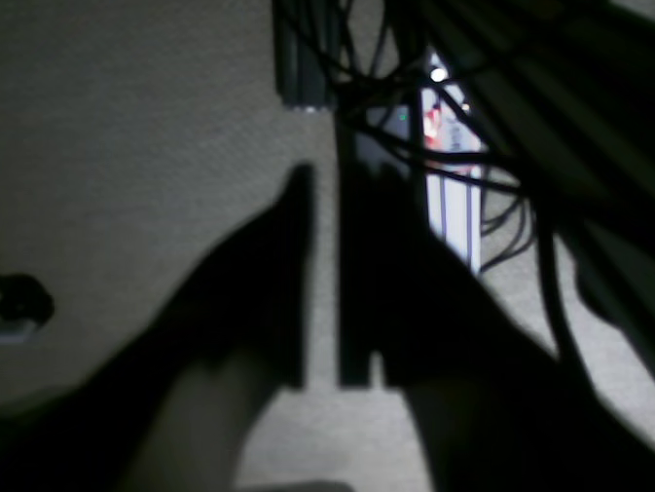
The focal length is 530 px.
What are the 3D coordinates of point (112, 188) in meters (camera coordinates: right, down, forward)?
(-0.273, -0.073, 0.684)

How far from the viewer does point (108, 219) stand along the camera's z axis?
27.97 inches

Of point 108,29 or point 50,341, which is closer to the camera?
point 108,29

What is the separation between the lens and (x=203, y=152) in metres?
0.650

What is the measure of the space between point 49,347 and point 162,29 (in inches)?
21.39

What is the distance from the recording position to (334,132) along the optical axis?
627 millimetres

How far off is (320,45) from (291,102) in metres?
0.072

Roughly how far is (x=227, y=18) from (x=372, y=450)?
27.71 inches

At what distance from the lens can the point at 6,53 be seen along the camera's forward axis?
596 mm

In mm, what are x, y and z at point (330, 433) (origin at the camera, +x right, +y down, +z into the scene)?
(6, 311, 879)

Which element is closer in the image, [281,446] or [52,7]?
[52,7]

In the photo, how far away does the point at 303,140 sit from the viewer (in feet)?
2.086

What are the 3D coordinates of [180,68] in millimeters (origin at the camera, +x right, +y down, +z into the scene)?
(-163, -198, 596)

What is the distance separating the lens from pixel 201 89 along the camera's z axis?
60.7 centimetres

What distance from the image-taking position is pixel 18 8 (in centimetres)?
57.0

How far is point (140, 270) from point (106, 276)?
0.174 ft

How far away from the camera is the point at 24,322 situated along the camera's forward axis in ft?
2.365

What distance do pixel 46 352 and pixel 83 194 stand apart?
317 millimetres

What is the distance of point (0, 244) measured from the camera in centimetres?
73.9

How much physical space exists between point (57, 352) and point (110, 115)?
0.429m
